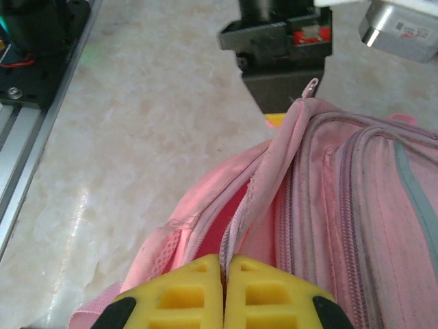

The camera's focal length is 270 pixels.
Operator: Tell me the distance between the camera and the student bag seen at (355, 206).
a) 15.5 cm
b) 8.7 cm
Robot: a
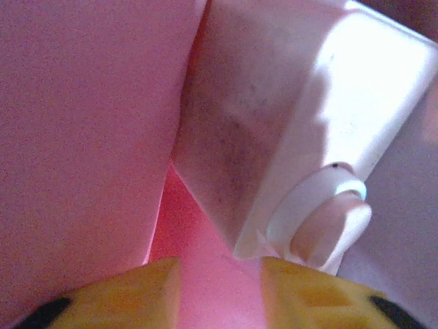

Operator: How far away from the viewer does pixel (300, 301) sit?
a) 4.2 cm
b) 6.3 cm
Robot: b
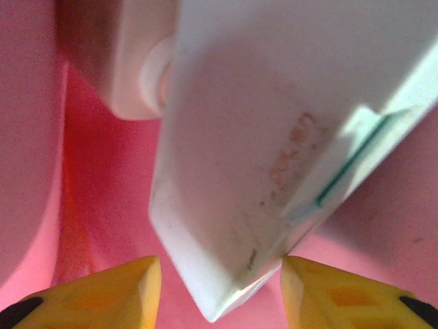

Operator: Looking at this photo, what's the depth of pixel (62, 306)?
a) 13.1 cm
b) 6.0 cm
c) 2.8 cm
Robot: b
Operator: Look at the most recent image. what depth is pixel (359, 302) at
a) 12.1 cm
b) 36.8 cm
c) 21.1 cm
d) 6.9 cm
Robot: d
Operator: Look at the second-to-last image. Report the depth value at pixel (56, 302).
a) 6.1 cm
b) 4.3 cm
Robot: a
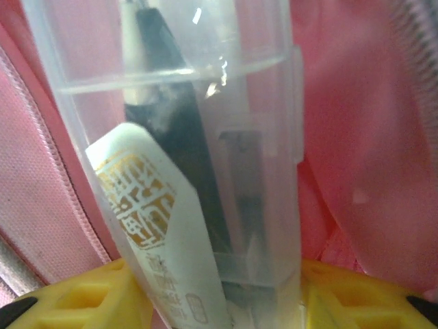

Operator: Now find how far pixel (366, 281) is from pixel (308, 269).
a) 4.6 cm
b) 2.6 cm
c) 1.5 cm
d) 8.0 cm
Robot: c
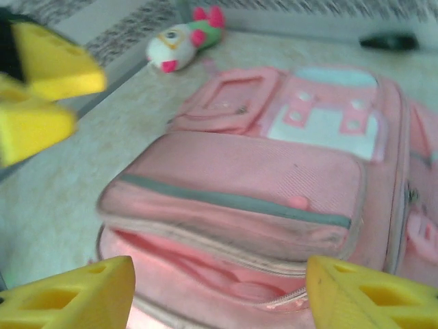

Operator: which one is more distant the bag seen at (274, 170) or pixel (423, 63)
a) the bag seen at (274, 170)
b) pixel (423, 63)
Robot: b
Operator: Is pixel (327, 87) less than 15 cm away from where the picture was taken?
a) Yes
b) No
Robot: b
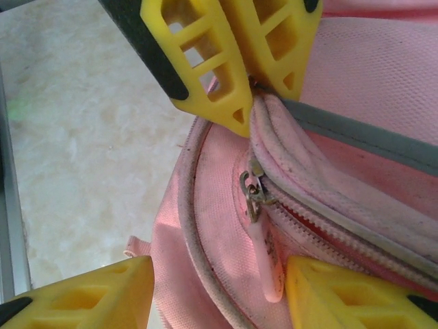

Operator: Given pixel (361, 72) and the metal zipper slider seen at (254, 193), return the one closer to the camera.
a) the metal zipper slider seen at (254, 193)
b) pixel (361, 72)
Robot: a
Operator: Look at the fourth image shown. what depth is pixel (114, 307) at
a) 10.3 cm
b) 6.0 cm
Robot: b
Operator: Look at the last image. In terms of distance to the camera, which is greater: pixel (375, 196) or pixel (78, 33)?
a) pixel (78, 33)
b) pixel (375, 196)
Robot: a
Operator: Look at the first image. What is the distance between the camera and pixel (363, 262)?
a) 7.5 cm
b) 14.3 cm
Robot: b
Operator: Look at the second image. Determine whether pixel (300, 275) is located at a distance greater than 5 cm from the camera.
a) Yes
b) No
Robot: a
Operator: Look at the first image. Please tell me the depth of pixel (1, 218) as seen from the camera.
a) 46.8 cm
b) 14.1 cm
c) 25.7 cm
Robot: c
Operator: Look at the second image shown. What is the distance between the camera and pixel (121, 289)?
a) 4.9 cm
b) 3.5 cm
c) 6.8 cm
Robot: c
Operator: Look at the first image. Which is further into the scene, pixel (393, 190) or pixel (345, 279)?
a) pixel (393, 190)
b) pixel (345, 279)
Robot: a
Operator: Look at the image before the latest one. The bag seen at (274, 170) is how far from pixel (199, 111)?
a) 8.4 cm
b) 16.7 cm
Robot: b
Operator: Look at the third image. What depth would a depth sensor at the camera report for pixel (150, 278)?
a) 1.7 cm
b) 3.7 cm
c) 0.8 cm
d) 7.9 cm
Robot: d
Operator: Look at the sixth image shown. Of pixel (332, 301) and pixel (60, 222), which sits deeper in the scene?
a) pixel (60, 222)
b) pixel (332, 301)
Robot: a
